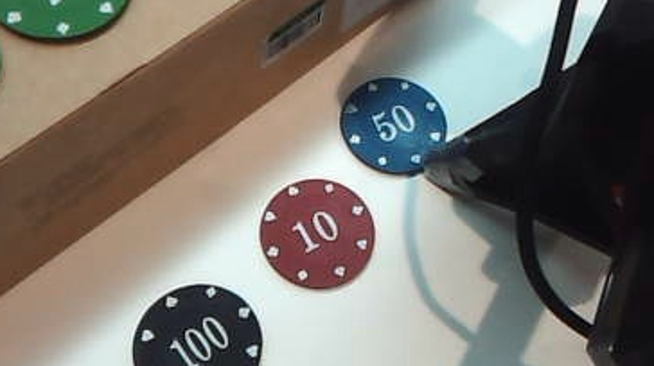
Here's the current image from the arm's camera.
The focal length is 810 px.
Q1. What would you say the width of the red chip located at (317, 232) is? Reply in plain English.
A1. The breadth of the red chip located at (317, 232) is about 4 cm.

Q2. how far away is the red chip located at (317, 232) from the camera in this shot
Reply in plain English.
A2. The distance between the lens and the red chip located at (317, 232) is 27 cm.

Q3. Depth-wise, which is further back, the black chip located at (200, 347) or the long brown box? Reply in plain English.
A3. Of the black chip located at (200, 347) and the long brown box, the one sitting further away is the black chip.

